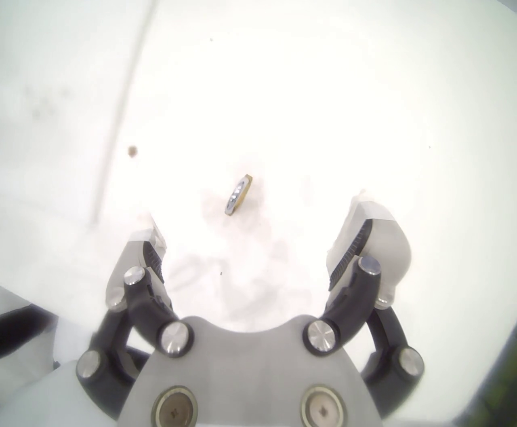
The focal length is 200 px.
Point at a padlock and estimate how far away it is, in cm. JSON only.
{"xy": [238, 194], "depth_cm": 22.5}
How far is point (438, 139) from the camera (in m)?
0.222
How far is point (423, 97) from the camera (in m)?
0.218
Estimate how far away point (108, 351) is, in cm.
6.7
